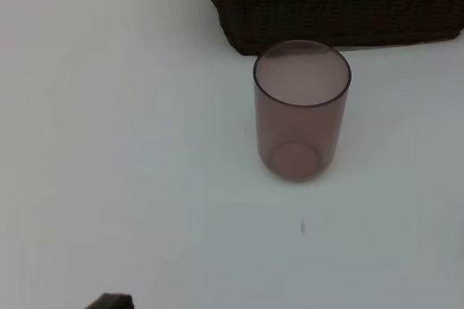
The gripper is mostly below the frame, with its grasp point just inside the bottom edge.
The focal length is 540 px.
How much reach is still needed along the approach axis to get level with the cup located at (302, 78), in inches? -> 11.5 in
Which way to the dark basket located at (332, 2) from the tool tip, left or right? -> right
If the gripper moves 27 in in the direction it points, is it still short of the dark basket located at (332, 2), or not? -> no
